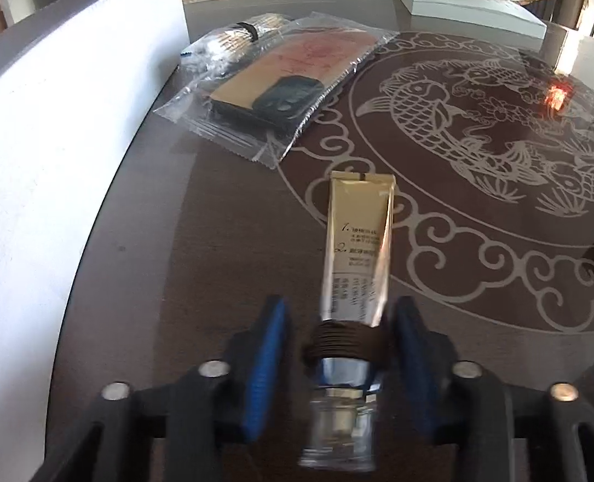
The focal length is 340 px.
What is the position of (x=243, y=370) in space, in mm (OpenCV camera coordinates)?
(-14, 32, 80)

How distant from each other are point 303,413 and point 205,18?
0.455 m

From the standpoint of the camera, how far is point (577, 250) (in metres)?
0.135

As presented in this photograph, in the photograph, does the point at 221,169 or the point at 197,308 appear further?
the point at 221,169

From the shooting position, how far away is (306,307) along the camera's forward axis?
136 mm

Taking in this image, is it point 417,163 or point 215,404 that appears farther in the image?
point 417,163

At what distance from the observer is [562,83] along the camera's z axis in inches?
9.49

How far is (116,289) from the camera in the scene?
14.6cm

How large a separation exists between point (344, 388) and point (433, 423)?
37 millimetres

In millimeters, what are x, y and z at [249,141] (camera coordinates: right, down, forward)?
(-29, -58, 193)

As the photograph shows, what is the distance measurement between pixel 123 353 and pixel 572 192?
0.262 m

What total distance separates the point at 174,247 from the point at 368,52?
211 mm

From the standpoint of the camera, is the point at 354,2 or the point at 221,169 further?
the point at 354,2

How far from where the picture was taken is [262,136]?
0.193 metres

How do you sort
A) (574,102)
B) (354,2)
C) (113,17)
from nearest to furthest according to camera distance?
(113,17) → (574,102) → (354,2)

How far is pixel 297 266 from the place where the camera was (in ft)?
0.482

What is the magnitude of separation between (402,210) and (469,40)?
282 millimetres

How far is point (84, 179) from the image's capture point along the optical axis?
0.158 meters

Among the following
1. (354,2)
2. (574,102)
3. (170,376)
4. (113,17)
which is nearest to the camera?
(170,376)

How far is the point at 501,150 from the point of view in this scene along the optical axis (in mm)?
182

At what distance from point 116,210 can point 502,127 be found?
25.8 cm

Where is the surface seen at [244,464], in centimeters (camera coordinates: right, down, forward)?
(-2.1, 8.0, 10.2)

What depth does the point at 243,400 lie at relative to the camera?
0.072m
